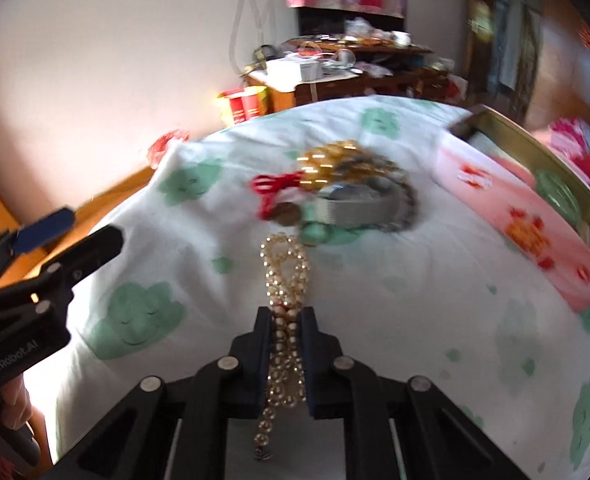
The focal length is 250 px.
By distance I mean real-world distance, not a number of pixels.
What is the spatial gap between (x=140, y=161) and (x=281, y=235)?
4.752 feet

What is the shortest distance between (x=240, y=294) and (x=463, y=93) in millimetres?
3031

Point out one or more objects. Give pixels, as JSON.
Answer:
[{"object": "cream pearl necklace", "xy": [286, 266]}]

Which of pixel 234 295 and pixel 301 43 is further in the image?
pixel 301 43

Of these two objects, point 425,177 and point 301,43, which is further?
point 301,43

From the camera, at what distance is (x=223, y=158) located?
0.665 feet

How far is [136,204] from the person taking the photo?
6.47 inches

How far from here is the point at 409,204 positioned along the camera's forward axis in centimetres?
15.4

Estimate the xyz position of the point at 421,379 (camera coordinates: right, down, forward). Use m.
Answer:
(0.040, 0.043, 0.064)

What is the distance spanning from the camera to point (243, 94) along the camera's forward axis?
110.7 centimetres

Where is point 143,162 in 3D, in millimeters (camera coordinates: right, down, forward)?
(-867, -457, 1224)

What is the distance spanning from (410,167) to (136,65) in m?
1.344

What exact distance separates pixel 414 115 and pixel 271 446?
1.081 ft

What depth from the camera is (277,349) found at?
10.3 centimetres

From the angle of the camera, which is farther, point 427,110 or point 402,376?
point 427,110

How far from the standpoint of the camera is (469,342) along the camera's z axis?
10.4 cm

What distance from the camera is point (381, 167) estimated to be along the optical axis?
0.170 m

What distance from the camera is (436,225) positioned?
6.15 inches
